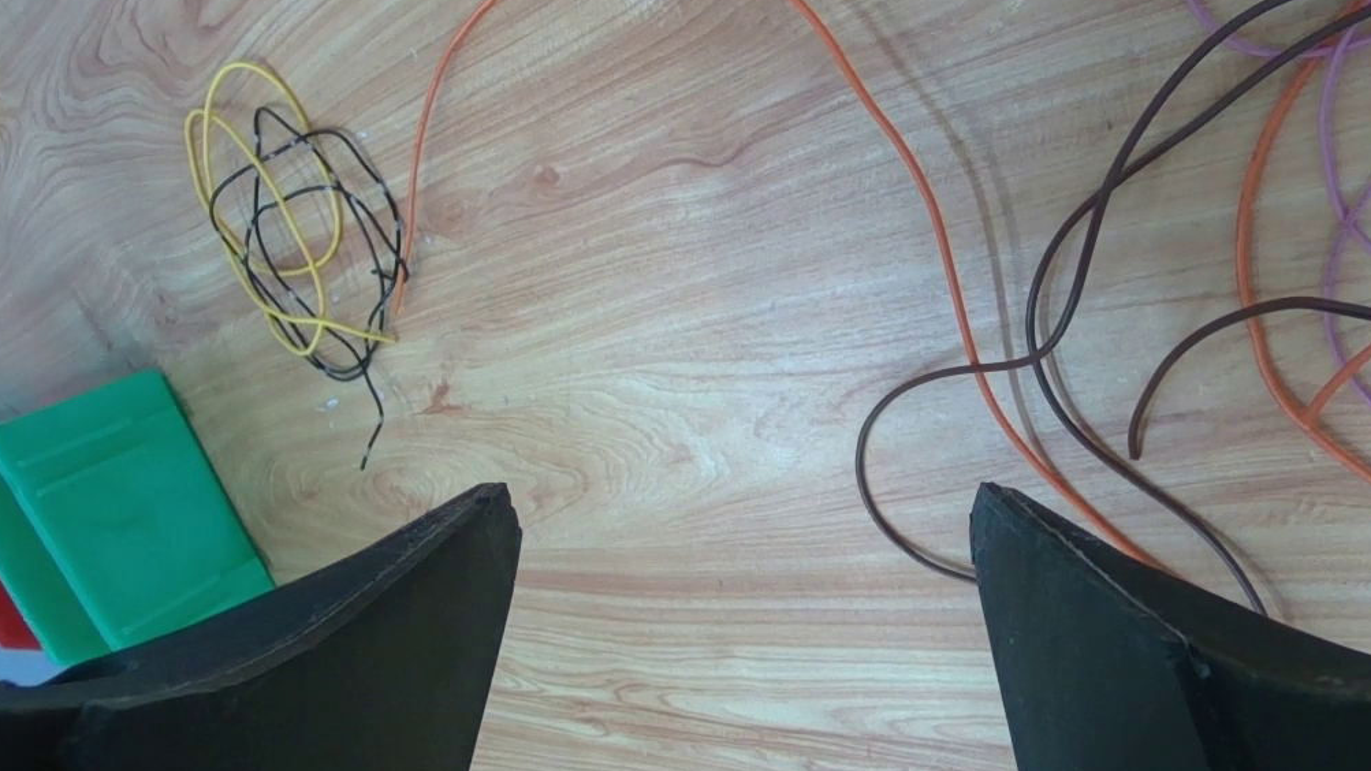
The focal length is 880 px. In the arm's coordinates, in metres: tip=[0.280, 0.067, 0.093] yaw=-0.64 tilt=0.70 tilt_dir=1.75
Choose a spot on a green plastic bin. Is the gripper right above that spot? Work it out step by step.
Green plastic bin: pixel (103, 524)
Going straight down, the gripper lands at: (920, 355)
Gap right in the picture ≈ -0.364 m
Gap up in the picture ≈ -0.134 m
Picture right, in the arm's axes = (cos(yaw), sin(yaw)) = (cos(-0.64), sin(-0.64)) = (0.802, -0.597)
Picture up, in the arm's axes = (-sin(yaw), cos(yaw)) = (0.597, 0.802)
Move = gap right × picture right + gap up × picture up = -0.364 × (0.802, -0.597) + (-0.134) × (0.597, 0.802) = (-0.372, 0.110) m
Goal = tip + move = (0.280, 0.067) + (-0.372, 0.110) = (-0.092, 0.177) m
Distance to move = √((-0.372)² + 0.110²) = 0.388 m
Lined up (within 0.02 m)? 0.388 ≥ 0.02, so no
